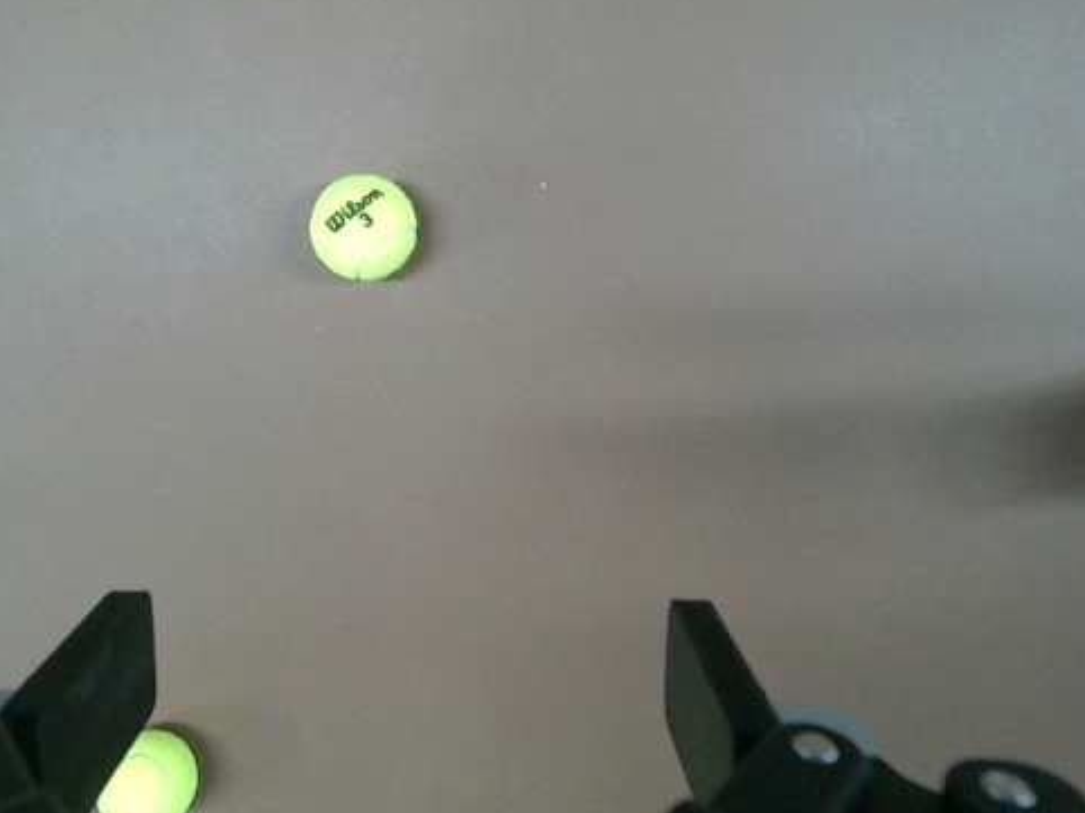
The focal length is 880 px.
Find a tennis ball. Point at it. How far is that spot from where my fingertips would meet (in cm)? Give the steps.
Where the fingertips would meet: pixel (411, 648), depth ≈ 16.4 cm
Tennis ball: pixel (361, 224), depth ≈ 54.2 cm
Forward = object depth - fingertip depth = 54.2 - 16.4 = 37.8 cm
Right of the fingertips ≈ -5.5 cm
Down from the fingertips ≈ -12.1 cm
Total distance = sqrt(forward^2 + right^2 + down^2) = sqrt(37.8^2 + (-5.5)^2 + (-12.1)^2) = 40.1 cm
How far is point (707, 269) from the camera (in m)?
0.60
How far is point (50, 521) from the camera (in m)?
0.63
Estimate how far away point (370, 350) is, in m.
0.61
